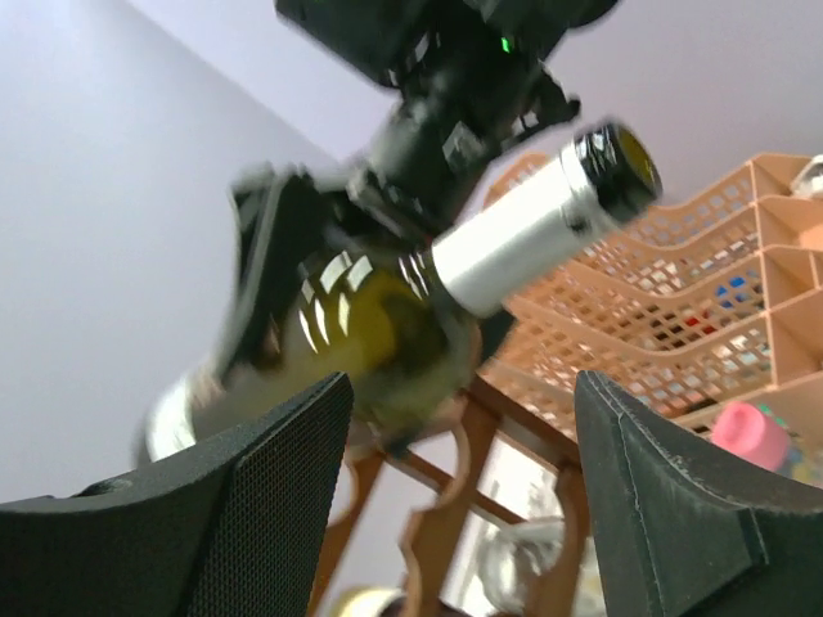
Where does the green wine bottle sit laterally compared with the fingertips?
2.7 cm to the left.
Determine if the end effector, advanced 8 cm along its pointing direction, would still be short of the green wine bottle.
No
